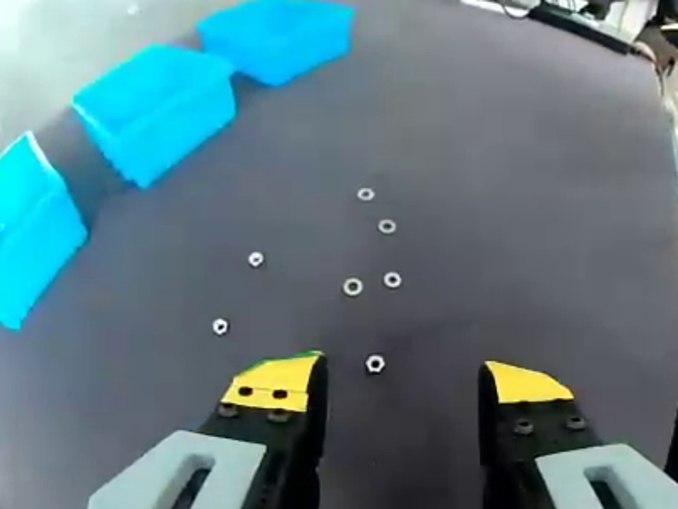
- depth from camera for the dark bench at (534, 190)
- 21.9 centimetres
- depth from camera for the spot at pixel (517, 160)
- 23.8 centimetres
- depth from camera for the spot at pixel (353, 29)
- 40.3 centimetres
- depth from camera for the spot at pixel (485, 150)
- 24.7 centimetres
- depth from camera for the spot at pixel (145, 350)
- 17.8 centimetres
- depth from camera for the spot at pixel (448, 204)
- 21.9 centimetres
